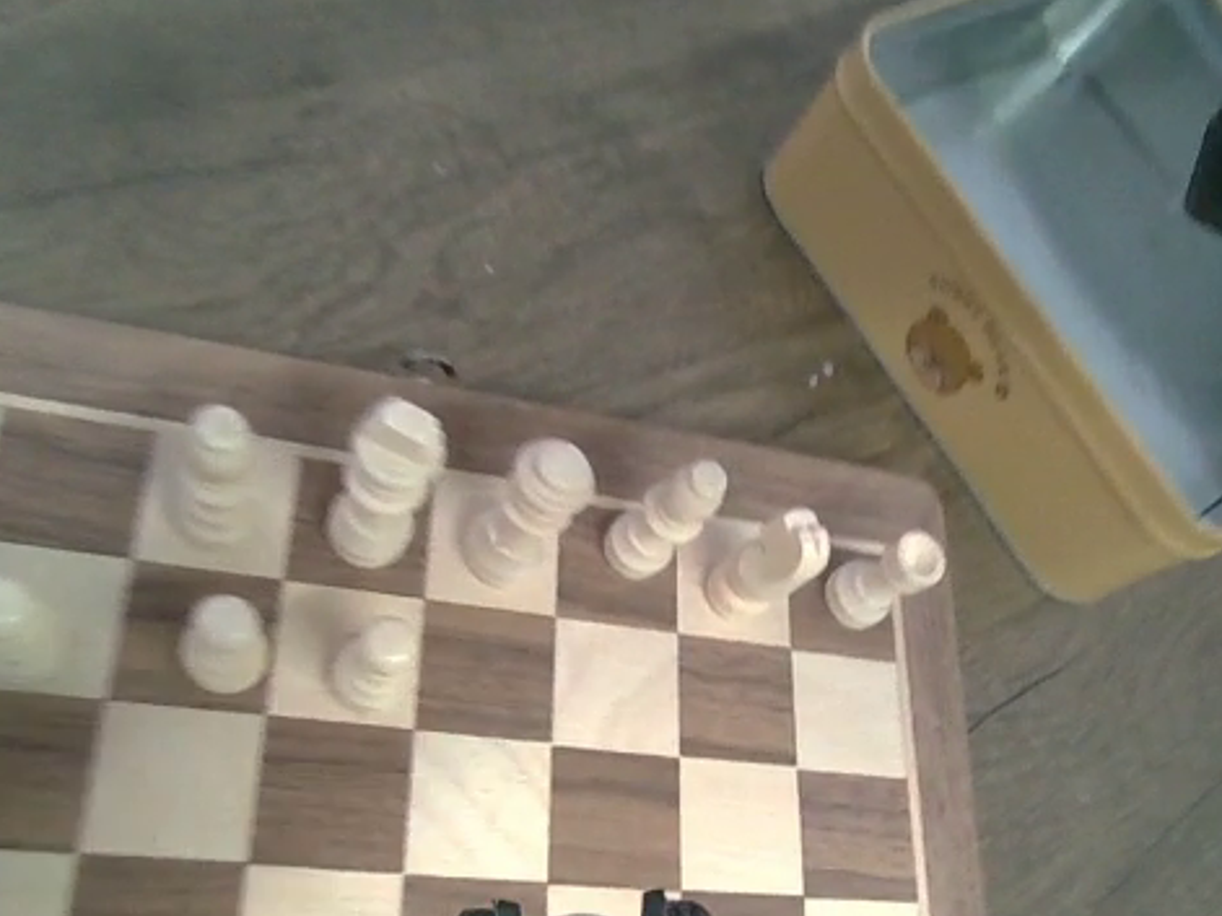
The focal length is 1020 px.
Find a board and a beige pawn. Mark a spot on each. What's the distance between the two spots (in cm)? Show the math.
Board: at (115, 847), depth ≈ 19.1 cm
Beige pawn: at (865, 587), depth ≈ 25.2 cm
Difference in the image plane ≈ 16.6 cm
Depth difference = 25.2 - 19.1 = 6.1 cm
Distance = √(difference in the image plane² + depth difference²) = √(16.6² + 6.1²) = 17.7 cm
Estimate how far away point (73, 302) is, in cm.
24.9
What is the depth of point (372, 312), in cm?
27.5
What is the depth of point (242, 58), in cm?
28.9
